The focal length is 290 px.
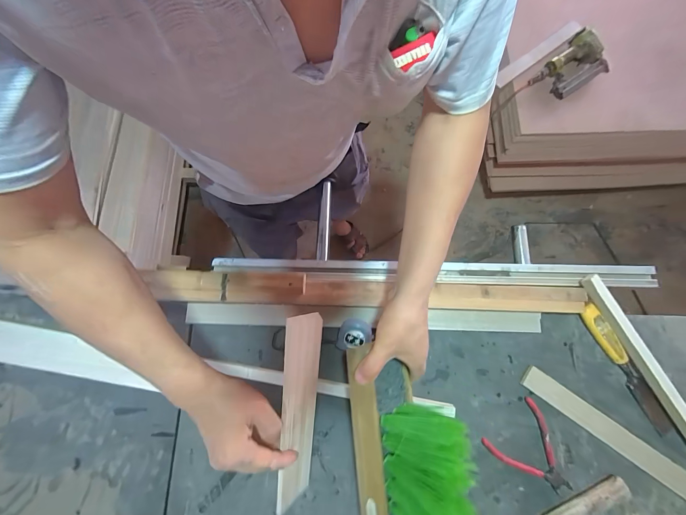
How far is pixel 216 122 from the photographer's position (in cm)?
29.6

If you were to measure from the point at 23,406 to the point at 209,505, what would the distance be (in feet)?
1.249

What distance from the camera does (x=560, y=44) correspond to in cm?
98.8

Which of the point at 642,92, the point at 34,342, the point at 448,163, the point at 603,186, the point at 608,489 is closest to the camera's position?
the point at 448,163

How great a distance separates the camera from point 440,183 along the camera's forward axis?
358 millimetres

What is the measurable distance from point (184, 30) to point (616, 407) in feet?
2.584

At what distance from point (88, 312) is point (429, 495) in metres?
0.423

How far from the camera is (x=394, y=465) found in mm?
371

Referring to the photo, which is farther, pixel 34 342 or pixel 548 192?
pixel 548 192

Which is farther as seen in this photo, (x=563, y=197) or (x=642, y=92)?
(x=563, y=197)

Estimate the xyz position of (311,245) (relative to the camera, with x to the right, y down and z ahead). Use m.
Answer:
(-0.152, -0.060, 1.405)

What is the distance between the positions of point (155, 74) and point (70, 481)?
0.672 metres

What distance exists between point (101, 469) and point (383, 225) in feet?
4.187

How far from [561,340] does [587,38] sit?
1038mm

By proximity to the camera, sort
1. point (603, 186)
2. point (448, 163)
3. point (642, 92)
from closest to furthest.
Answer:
1. point (448, 163)
2. point (642, 92)
3. point (603, 186)

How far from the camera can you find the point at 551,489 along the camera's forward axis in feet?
1.577

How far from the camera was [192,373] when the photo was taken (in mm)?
336

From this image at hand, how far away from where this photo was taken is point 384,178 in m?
1.495

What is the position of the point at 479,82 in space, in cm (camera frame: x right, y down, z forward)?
(14.6, -18.8, 31.0)

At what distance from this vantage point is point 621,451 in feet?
1.610

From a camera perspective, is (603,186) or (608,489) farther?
(603,186)

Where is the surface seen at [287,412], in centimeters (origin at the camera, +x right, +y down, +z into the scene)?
(-6.9, 19.2, 35.8)

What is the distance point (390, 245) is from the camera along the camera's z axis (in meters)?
1.439
